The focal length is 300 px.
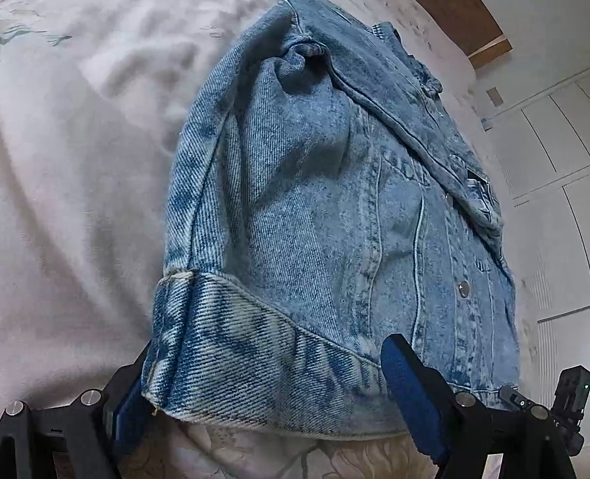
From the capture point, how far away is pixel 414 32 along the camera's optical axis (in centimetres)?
95.6

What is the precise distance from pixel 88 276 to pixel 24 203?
0.037m

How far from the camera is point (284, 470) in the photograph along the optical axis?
10.0 centimetres

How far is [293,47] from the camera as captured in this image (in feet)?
0.591

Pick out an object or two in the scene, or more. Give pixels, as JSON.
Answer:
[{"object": "turned-up hem band", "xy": [256, 355]}]

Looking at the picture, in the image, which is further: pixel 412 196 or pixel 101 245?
pixel 412 196

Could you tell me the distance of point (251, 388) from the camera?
83mm

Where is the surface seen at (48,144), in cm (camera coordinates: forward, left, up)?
(7.9, 9.1, 3.8)

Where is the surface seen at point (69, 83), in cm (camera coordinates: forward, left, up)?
(8.6, 9.4, 6.9)

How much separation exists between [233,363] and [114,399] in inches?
1.47

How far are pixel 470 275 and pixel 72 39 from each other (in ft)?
1.323

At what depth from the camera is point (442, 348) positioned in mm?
191

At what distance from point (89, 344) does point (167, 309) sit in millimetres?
32

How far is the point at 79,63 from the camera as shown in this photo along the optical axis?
0.302 ft

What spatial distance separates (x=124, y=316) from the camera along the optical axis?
86 mm

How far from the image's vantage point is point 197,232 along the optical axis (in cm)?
9.2

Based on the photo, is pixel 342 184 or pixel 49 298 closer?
pixel 49 298

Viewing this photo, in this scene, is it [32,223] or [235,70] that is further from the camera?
[235,70]
